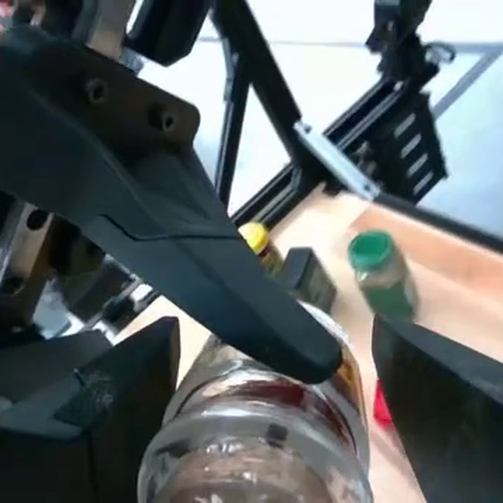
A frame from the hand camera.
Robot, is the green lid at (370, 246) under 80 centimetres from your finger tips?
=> yes
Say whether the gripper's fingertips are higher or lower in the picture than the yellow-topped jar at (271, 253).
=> lower
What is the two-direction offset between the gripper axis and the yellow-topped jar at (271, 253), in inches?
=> right by 1.1, then down by 5.0
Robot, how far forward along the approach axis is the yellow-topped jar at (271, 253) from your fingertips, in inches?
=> 16.3
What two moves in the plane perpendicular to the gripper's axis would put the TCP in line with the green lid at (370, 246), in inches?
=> right by 4.5, then down by 3.3
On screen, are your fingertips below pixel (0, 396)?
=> no
